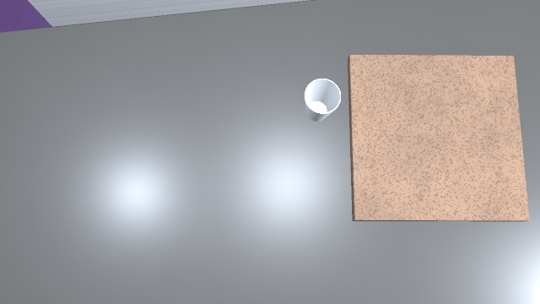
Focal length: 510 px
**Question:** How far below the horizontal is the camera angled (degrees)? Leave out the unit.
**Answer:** 79

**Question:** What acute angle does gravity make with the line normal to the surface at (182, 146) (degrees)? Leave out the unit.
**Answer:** 0

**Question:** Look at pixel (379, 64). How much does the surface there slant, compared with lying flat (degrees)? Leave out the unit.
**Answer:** 0

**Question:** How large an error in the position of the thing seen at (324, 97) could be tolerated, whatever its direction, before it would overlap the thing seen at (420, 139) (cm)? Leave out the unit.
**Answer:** 3.1

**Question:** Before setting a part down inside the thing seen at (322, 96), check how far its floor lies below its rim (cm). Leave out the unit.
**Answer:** 7.5

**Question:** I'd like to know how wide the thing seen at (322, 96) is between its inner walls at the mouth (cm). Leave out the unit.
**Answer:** 4.8

